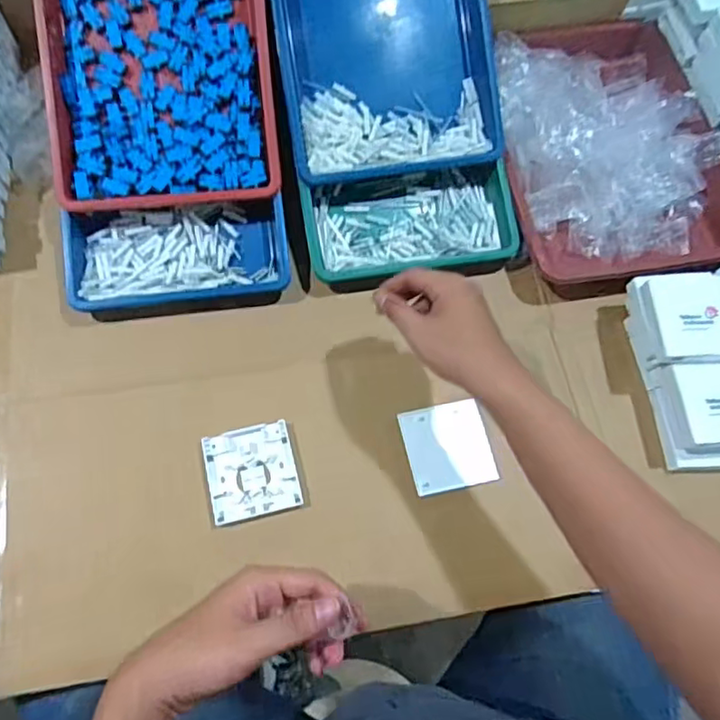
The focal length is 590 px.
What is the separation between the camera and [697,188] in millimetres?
705

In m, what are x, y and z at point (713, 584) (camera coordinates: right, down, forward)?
(0.226, 0.143, 0.402)

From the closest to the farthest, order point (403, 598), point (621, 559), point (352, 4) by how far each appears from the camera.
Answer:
1. point (621, 559)
2. point (403, 598)
3. point (352, 4)

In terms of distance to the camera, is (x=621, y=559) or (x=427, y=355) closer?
(x=621, y=559)

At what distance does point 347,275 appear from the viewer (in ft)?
2.158

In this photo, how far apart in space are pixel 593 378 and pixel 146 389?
485 mm

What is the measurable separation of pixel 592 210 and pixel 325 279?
1.062 ft

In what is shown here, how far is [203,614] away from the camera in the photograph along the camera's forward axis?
40.4 cm

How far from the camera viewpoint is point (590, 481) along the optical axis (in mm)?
448

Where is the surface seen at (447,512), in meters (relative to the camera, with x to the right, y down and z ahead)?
(0.086, 0.151, 0.604)

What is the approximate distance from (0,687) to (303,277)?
0.481 meters

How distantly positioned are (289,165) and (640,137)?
1.402 ft

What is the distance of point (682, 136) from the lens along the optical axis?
0.716 meters

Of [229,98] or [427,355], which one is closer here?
[427,355]

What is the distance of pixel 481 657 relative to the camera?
59.4 centimetres

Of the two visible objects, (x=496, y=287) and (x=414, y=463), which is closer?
(x=414, y=463)

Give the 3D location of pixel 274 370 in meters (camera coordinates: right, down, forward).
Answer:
(-0.092, 0.011, 0.630)

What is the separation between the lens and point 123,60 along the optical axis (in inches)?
24.51

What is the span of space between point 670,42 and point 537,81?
7.73 inches

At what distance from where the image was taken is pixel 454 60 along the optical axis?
2.247ft

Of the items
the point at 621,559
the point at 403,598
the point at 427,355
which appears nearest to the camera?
the point at 621,559

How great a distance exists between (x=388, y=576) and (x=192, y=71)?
22.49 inches

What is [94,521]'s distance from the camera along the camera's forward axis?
1.874 feet
